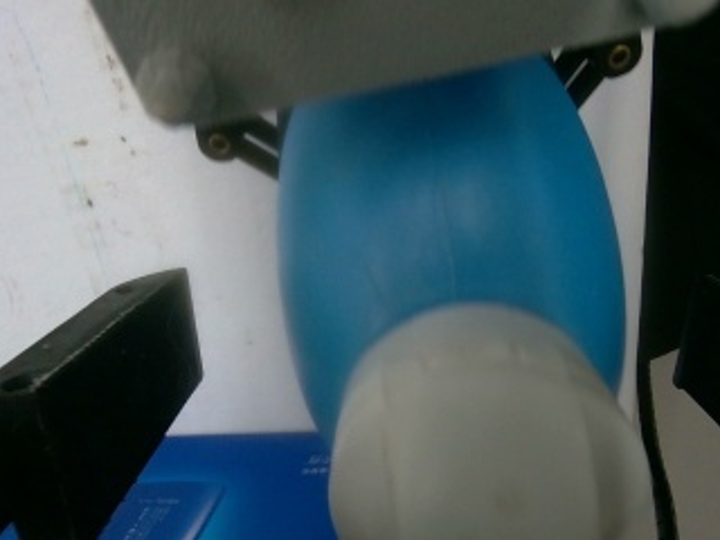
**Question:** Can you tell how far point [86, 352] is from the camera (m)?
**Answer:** 0.084 m

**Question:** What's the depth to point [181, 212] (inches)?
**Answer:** 10.6 in

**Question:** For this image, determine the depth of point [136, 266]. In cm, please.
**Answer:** 28.3 cm

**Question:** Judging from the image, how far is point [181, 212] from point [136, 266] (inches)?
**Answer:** 1.7 in

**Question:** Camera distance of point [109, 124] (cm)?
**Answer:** 25.8 cm

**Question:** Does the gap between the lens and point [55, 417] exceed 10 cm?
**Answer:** No

